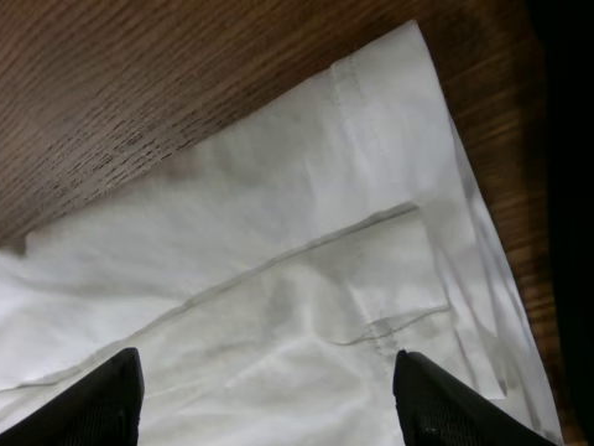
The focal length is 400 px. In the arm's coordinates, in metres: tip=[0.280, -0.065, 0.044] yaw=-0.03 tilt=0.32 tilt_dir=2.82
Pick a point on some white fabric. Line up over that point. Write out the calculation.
White fabric: pixel (296, 254)
Going straight down, the gripper lands at: (318, 281)
Error right in the image: about -0.008 m
Error up in the image: about 0.008 m
Image right, in the arm's axes = (cos(yaw), sin(yaw)) = (cos(-0.03), sin(-0.03)) = (1.000, -0.030)
Image up, in the arm's axes = (-sin(yaw), cos(yaw)) = (0.030, 1.000)
Move = error right * image right + error up * image up = -0.008 * (1.000, -0.030) + 0.008 * (0.030, 1.000) = (-0.008, 0.008) m
Target = tip + move = (0.280, -0.065) + (-0.008, 0.008) = (0.272, -0.057) m
Distance to move = sqrt((-0.008)^2 + 0.008^2) = 0.011 m
Lined up already (within 0.02 m)? 0.011 < 0.02, so yes
